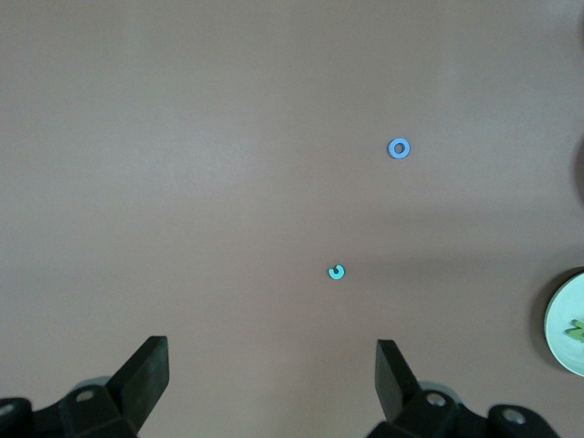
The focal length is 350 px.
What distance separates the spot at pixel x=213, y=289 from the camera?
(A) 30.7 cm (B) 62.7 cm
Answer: B
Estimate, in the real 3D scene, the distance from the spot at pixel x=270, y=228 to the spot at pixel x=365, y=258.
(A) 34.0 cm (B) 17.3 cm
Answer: B
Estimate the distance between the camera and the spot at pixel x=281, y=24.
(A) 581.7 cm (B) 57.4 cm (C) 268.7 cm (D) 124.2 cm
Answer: B
